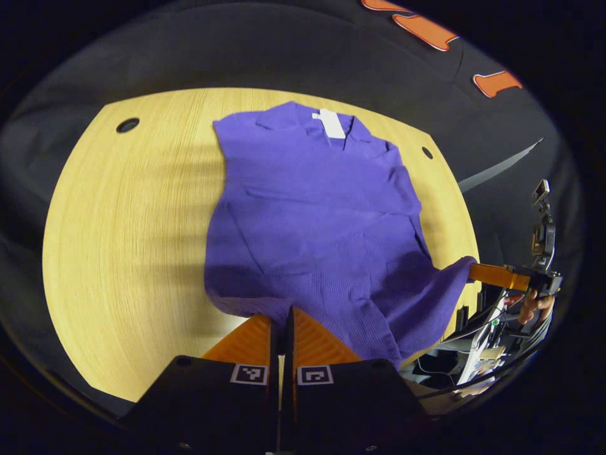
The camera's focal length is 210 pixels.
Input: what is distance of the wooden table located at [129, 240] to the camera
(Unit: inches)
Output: 8.6 in
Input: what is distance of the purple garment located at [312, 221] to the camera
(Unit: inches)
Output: 12.2 in
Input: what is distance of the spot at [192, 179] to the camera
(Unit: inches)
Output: 11.3 in
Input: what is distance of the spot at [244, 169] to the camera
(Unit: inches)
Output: 12.3 in
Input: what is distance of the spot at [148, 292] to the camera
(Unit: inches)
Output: 8.0 in
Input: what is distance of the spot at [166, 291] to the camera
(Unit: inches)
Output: 8.4 in
